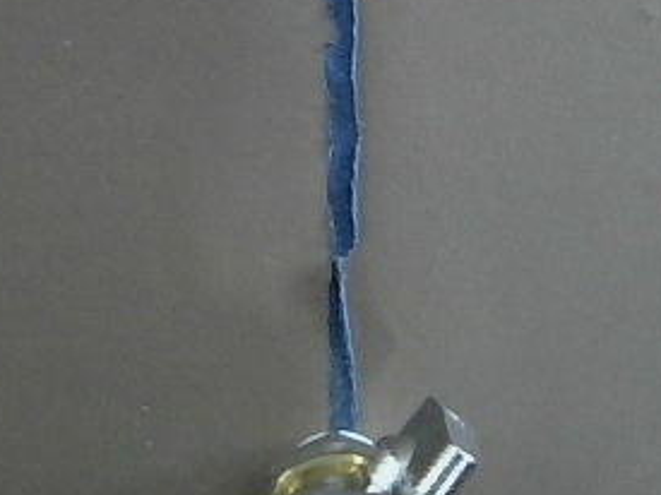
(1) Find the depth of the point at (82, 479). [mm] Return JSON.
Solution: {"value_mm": 306}
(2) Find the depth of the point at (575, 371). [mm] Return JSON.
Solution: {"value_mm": 303}
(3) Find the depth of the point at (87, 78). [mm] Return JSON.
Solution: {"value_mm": 295}
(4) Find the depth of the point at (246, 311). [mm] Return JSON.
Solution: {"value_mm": 301}
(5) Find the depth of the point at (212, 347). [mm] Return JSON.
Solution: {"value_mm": 302}
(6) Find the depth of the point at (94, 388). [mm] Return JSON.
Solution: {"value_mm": 303}
